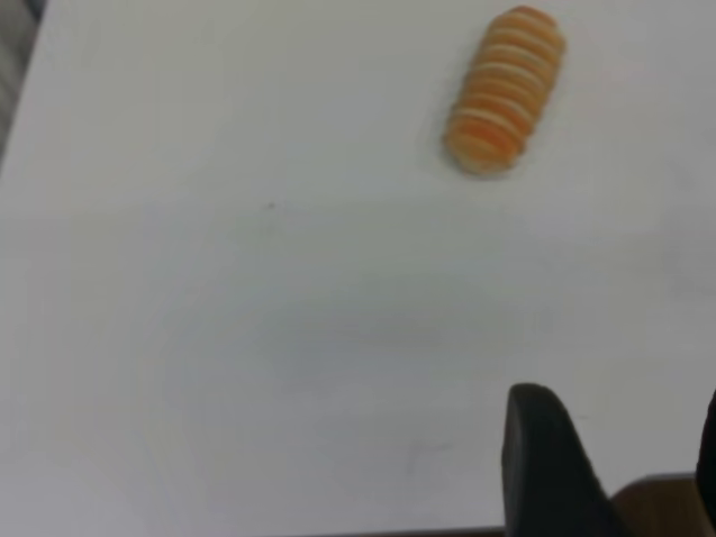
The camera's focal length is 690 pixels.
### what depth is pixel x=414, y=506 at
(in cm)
The camera is 40.1cm from pixel x=414, y=506.

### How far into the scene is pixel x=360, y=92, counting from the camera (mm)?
554mm or so.

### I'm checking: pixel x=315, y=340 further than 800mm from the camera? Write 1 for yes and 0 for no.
0

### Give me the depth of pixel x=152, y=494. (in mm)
I'd say 416mm.

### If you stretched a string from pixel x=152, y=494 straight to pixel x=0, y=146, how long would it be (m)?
I'd say 0.326m.

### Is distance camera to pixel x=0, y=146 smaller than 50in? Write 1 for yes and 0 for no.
1

